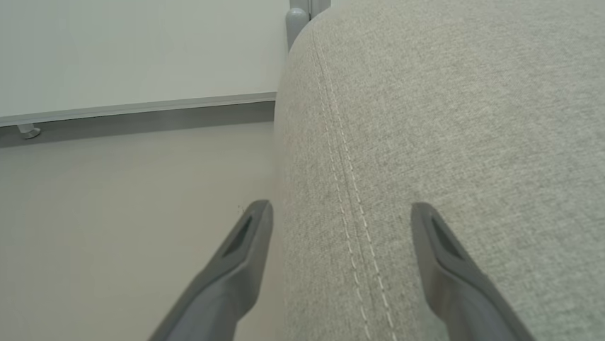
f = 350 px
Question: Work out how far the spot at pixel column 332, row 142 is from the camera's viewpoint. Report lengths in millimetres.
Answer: Around 177 millimetres.

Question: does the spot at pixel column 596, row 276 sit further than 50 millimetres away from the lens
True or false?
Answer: True.

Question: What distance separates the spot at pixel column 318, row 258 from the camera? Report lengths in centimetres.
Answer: 14.3 centimetres or so.

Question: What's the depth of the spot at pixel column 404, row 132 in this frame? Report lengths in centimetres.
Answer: It's roughly 15.3 centimetres from the lens.

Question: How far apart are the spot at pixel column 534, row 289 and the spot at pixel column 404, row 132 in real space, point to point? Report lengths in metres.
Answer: Estimated: 0.083 metres.

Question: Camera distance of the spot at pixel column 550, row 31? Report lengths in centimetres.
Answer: That's 18.9 centimetres.

